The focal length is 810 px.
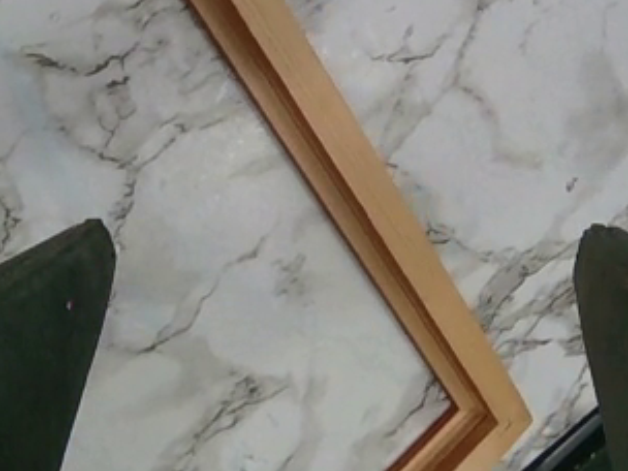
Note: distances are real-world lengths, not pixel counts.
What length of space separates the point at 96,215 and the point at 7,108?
0.134 ft

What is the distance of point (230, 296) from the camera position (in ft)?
0.913

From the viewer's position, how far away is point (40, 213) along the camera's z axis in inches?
9.62

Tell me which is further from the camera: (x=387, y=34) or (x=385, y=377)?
(x=385, y=377)

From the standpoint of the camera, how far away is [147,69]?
0.247m

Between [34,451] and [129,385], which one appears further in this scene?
[129,385]

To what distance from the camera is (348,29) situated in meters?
0.273

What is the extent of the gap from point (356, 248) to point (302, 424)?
67 mm

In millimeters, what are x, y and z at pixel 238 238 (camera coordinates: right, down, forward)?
(-25, 1, 274)

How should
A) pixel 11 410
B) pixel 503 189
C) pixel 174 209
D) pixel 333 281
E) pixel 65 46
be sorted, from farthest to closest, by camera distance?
pixel 503 189 > pixel 333 281 > pixel 174 209 > pixel 65 46 > pixel 11 410

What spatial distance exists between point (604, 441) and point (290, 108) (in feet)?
0.765

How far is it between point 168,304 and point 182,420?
0.136ft

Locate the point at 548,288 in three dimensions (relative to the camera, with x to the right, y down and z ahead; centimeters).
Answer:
(10.0, 2.2, 34.3)

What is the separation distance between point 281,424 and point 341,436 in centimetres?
2.7

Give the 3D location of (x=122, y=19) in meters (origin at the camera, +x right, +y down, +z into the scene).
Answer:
(-0.057, -0.064, 0.240)

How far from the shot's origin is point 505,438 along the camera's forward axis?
33.7 centimetres

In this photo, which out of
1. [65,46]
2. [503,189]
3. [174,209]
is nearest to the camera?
[65,46]

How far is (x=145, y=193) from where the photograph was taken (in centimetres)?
25.6

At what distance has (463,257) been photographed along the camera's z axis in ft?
1.045

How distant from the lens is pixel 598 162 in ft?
1.110

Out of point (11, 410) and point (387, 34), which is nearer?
point (11, 410)

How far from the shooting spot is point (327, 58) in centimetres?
27.2

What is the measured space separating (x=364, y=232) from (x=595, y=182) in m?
0.117
